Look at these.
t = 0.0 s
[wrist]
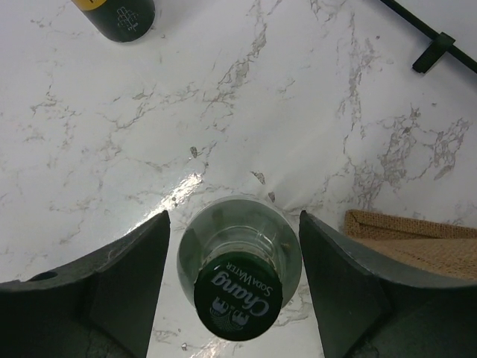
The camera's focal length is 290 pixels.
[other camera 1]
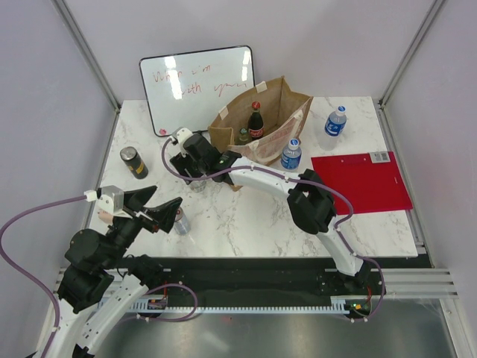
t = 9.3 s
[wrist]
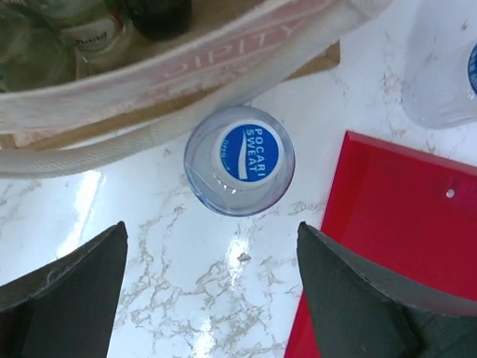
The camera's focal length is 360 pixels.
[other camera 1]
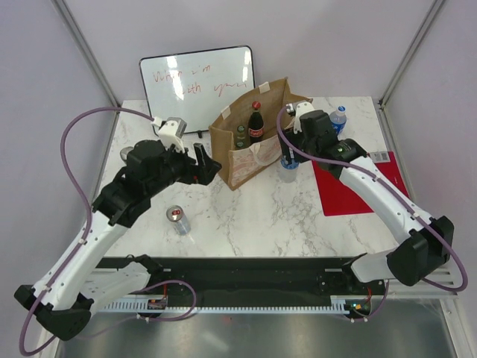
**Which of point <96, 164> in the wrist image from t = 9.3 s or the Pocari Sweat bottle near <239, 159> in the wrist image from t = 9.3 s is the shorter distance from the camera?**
the Pocari Sweat bottle near <239, 159> in the wrist image from t = 9.3 s

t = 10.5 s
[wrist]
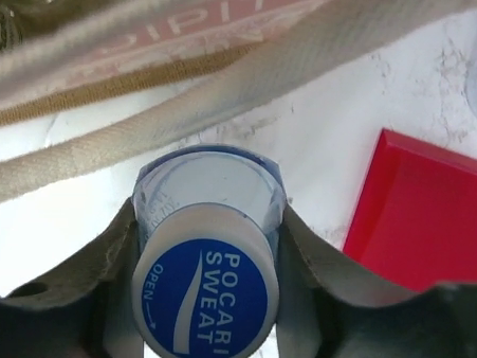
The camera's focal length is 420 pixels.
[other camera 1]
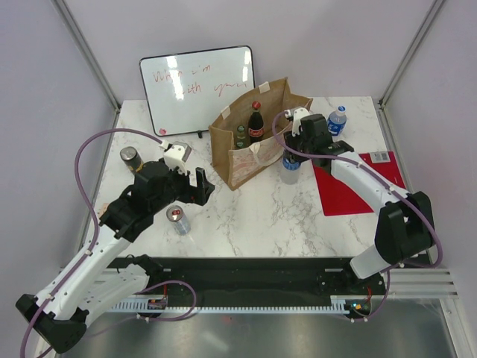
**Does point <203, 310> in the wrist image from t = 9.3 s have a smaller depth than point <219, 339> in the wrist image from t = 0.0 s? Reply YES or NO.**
NO

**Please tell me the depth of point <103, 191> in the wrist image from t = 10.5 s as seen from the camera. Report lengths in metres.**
around 0.284 m

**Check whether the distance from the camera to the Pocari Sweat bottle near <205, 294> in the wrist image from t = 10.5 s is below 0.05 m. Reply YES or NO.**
NO

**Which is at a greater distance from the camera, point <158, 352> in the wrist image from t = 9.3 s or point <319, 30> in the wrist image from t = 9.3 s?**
point <158, 352> in the wrist image from t = 9.3 s

